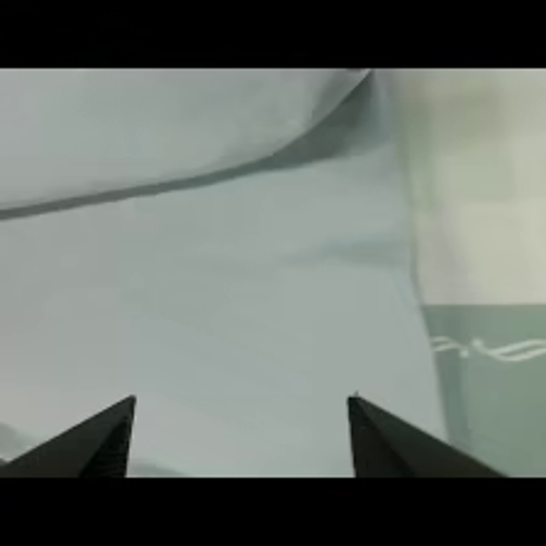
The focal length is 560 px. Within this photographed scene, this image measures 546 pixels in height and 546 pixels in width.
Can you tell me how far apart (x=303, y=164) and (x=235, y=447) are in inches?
7.15

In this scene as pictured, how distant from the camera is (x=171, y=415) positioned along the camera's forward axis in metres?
0.367

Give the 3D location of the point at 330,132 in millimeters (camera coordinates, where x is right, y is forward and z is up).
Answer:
(40, 240, 73)

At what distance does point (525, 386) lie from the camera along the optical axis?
23.7 cm

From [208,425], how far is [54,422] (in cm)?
14.8

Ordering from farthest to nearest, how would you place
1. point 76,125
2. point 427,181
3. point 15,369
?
point 15,369 > point 76,125 > point 427,181

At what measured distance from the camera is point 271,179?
0.866 feet

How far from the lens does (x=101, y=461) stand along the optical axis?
15.9 cm

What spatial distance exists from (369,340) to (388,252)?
0.151 ft

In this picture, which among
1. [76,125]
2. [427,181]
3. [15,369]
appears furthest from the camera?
[15,369]

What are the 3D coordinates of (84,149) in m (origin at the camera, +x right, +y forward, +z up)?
(-0.087, 0.317, 0.087)

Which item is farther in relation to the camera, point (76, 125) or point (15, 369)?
point (15, 369)

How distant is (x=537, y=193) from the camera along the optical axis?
0.208m

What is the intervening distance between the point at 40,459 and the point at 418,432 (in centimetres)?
10.3

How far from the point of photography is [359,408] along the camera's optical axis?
0.185 m

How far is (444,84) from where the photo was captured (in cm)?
20.8

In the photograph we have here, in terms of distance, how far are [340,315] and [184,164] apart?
0.361ft

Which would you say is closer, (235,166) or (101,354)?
(235,166)

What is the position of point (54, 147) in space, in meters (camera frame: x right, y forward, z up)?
(-0.107, 0.327, 0.091)

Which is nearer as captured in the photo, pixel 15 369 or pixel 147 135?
pixel 147 135

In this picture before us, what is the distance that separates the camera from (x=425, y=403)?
10.48 inches

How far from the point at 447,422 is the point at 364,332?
57 millimetres

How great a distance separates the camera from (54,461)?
5.46 inches
